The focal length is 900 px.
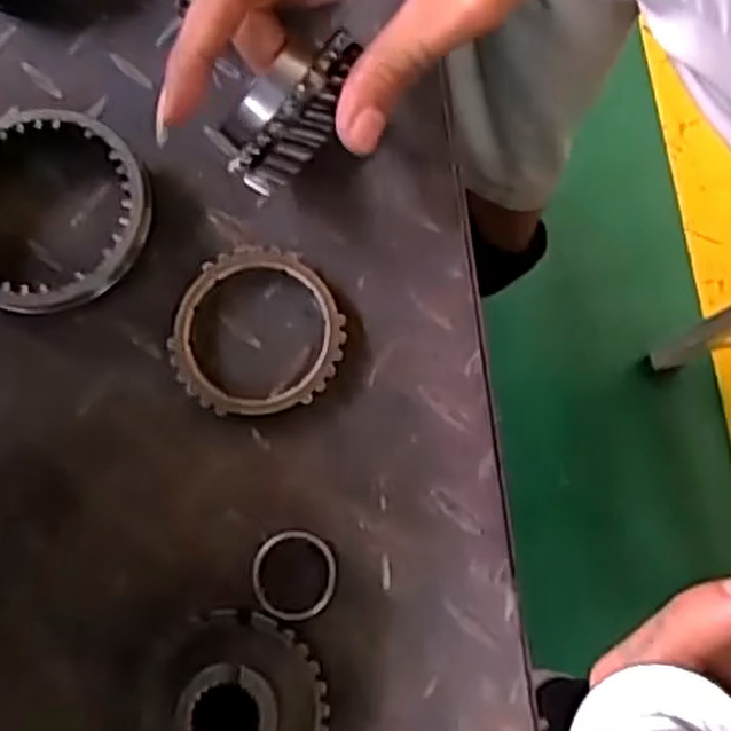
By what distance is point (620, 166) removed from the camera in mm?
1137

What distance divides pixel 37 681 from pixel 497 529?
0.567 feet

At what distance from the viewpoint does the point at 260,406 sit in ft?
1.13

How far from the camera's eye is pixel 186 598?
1.085 feet

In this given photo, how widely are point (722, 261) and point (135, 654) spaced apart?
0.93 m

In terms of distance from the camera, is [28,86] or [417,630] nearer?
[417,630]

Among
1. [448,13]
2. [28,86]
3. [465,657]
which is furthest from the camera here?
[28,86]

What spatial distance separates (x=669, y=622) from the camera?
0.694 feet

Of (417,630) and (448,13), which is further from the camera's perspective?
(417,630)

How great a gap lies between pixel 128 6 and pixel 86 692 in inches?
10.98

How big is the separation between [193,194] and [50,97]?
0.08 m

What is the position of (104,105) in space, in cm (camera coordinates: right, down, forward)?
(-11.1, -11.2, 38.2)

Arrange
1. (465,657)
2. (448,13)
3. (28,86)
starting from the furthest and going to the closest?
(28,86)
(465,657)
(448,13)

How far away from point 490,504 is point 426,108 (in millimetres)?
163

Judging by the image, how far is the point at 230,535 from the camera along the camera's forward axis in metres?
0.34

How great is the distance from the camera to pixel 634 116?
1.12 metres

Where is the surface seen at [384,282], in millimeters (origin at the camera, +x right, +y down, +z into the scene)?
(8, -34, 362)

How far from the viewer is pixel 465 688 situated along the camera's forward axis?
1.097ft

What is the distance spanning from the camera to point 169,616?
0.33m

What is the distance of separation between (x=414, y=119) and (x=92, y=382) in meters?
0.17

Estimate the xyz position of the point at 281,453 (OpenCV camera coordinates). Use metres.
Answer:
(-0.032, 0.033, 0.352)

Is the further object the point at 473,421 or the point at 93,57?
the point at 93,57

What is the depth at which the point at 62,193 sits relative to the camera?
377mm
